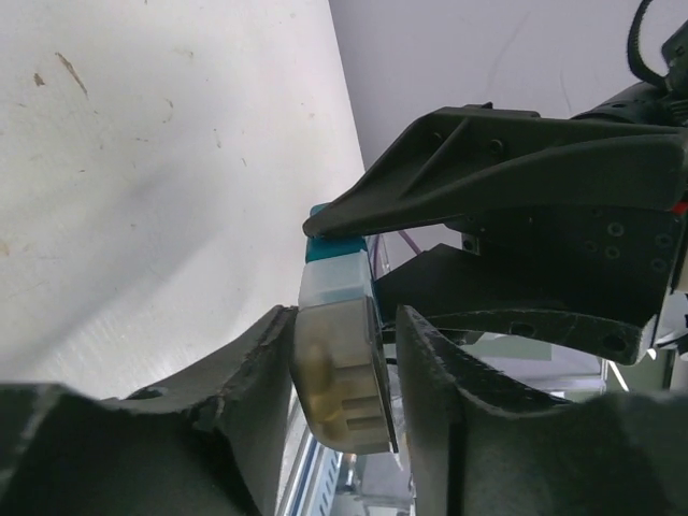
camera to pixel x=495, y=347 distance pls
Tell me briefly. -> Close to 80.7 centimeters.
Seen from the camera, which is farther off, pixel x=370, y=129 or pixel x=457, y=281? Tell me briefly. -> Farther: pixel x=370, y=129
Estimate the real-world distance between pixel x=370, y=129 and pixel x=46, y=270. Tell me briefly. -> It comes to 58.0 centimeters.
Guess how far pixel x=432, y=28 is from the lens. Tell me briefly. -> Depth: 58.3 centimeters.
From this vantage point, how far off is pixel x=46, y=270? Tell me briefly. -> The camera is 13.8 centimeters from pixel x=46, y=270.
Estimate how far pixel x=495, y=347 lies from pixel x=595, y=101 in the physical scene. Tell me briefly. -> Roughly 45.2 centimeters in a straight line.
What is the distance between pixel x=457, y=281 and pixel x=138, y=45, measured point to point? Tell me briefly. -> That's roughly 18.1 centimeters.
How far is pixel x=595, y=101 from where the picture was taken? Tell me briefly. -> About 59.3 centimeters from the camera.
